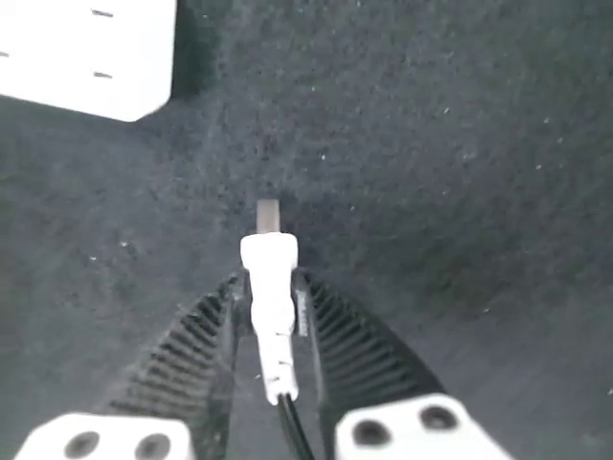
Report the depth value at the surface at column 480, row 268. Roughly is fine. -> Around 13 cm.
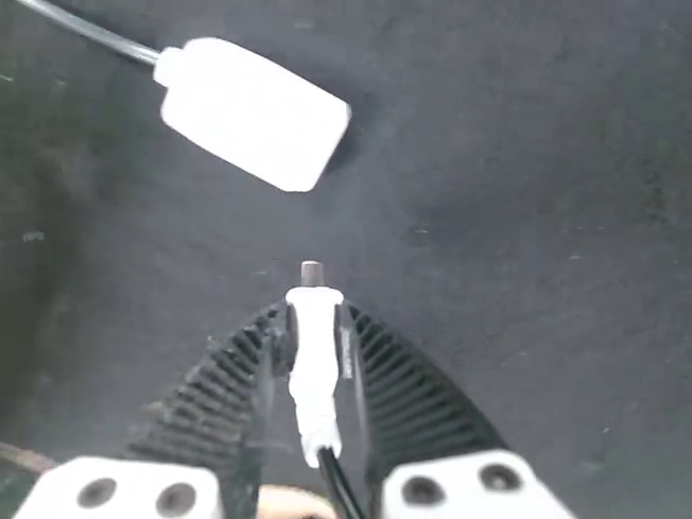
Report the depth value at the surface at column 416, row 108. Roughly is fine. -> Around 16 cm.
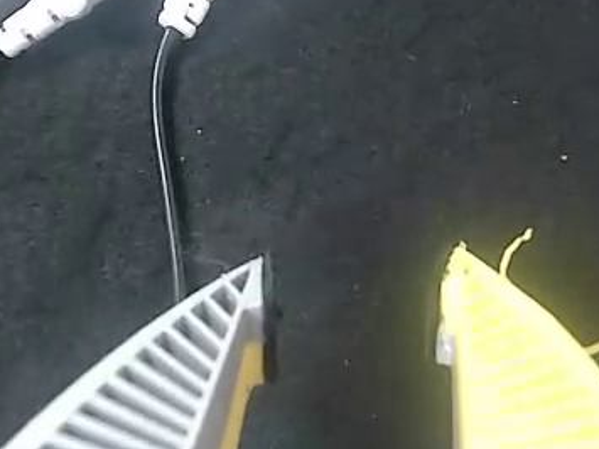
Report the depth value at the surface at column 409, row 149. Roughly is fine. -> Around 17 cm.
